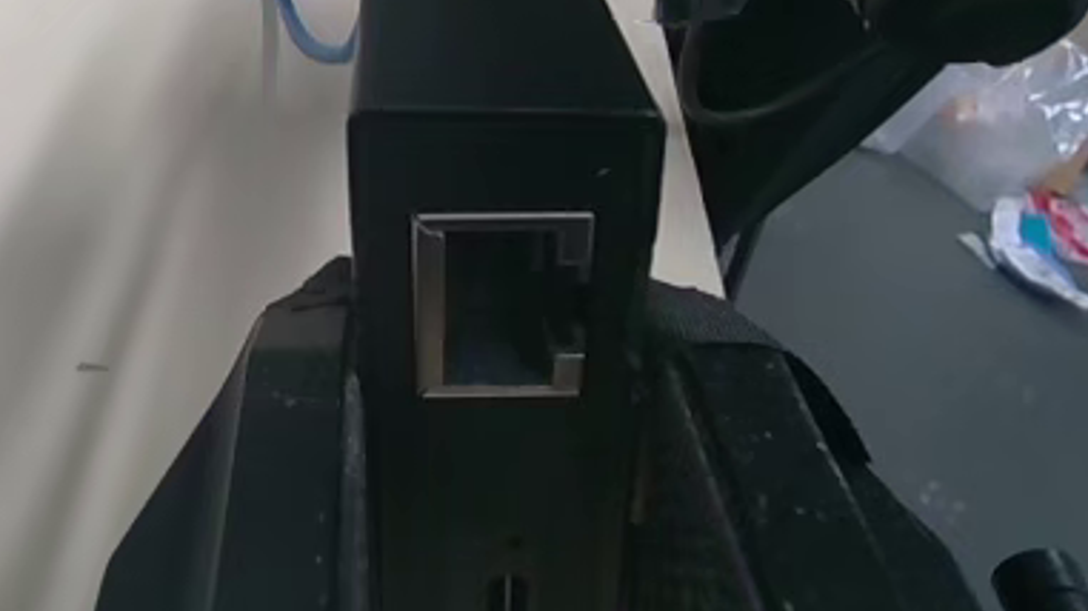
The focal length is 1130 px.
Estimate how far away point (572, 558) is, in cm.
8.4
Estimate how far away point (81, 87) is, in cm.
29.7
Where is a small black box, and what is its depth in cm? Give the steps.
Location: (498, 344)
Endpoints: (358, 329), (635, 329)
Apparent size = 635 - 358 = 277 px
True size ≈ 1.9 cm
Depth = focal length * true size / apparent size = 1130 * 1.9 / 277 = 7.8 cm
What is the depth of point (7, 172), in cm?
26.2
